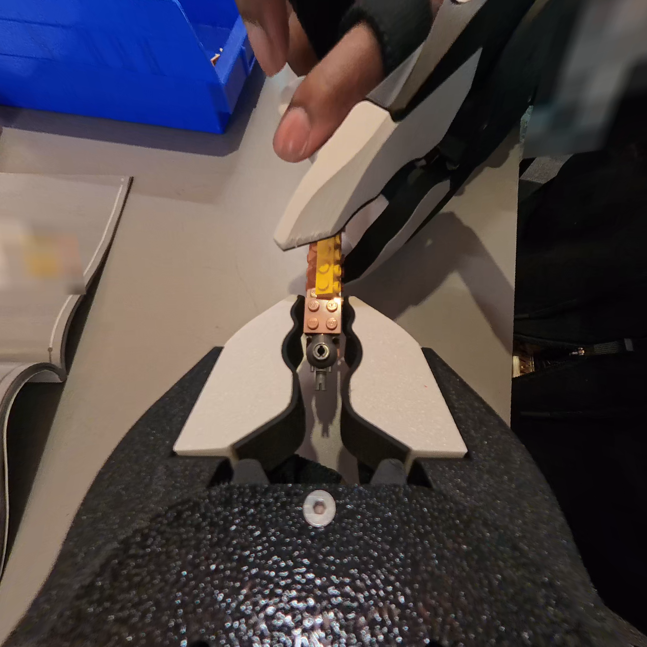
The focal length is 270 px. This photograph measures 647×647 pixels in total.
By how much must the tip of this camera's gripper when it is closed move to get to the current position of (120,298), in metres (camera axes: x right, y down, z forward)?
(-0.162, -0.009, 0.075)

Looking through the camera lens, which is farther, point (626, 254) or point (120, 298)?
point (120, 298)

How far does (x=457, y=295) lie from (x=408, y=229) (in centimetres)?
9.4

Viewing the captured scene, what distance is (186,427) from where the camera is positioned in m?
0.066

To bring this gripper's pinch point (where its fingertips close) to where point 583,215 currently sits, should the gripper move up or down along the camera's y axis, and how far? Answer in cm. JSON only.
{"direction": "up", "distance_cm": 7.2}

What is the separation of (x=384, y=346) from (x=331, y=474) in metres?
0.125

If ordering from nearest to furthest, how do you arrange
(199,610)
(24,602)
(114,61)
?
(199,610), (24,602), (114,61)

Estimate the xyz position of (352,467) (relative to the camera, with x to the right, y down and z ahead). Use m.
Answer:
(0.020, 0.095, 0.180)

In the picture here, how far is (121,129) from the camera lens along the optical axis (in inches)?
11.14

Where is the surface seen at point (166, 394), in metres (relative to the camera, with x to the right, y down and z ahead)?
(-0.043, 0.020, 0.075)

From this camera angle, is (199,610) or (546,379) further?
(546,379)

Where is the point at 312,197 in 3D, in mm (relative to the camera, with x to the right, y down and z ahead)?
(-4, -45, 97)

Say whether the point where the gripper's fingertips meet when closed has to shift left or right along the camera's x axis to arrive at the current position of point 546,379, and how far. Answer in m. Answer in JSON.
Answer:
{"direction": "right", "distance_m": 0.178}

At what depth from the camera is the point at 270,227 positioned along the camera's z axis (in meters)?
0.246

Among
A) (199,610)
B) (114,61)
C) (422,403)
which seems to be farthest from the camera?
(114,61)

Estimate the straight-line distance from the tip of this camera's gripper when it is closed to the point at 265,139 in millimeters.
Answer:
238

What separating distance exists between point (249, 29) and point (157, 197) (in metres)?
0.188

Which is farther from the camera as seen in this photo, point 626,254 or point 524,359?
point 524,359

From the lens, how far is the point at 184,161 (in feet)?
0.888

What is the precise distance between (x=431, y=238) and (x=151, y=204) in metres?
0.259

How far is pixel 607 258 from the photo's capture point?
0.608 ft

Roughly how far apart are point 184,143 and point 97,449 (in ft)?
0.942

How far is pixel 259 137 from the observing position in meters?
0.285

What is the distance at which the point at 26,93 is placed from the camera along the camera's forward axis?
270 mm

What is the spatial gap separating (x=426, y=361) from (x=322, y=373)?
4.5 cm

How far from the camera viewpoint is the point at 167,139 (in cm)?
28.0

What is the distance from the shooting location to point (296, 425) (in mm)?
75
